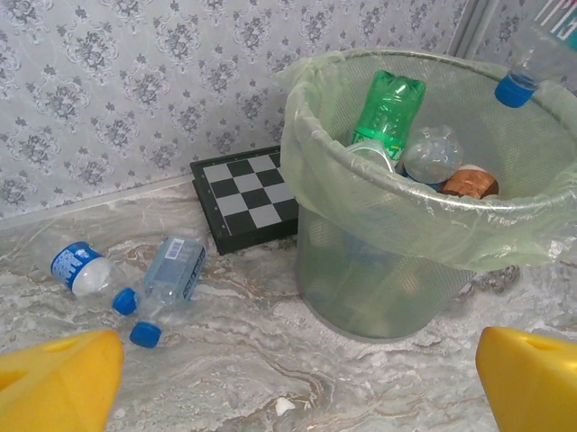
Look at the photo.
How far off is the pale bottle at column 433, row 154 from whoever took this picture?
14.9 in.

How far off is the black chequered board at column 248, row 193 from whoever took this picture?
22.6 in.

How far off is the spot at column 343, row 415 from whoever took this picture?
15.8 in.

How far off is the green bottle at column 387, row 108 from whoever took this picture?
14.3 in.

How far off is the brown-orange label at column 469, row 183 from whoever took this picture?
15.5 in.

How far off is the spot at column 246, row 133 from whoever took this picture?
26.9 in.

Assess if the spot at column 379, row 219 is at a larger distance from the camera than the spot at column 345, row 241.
Nope.

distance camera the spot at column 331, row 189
11.4 in.

